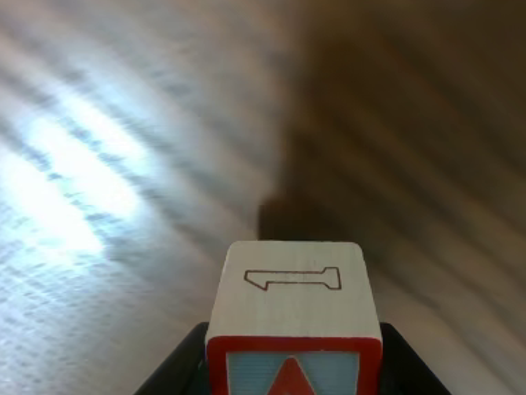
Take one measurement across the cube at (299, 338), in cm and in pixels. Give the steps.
True size ≈ 2.8 cm
Opposite edges: (207, 338), (380, 338)
Size in pixels = 380 - 207 = 173 px
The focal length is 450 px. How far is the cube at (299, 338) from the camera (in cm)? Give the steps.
Depth = focal length × true size / size in pixels = 450 × 2.8 / 173 = 7.3 cm
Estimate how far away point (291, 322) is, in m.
0.075
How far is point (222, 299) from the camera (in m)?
0.081
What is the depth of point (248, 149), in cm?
10.7
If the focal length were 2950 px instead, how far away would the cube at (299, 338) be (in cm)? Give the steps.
Depth = focal length × true size / size in pixels = 2950 × 2.8 / 173 = 47.7 cm
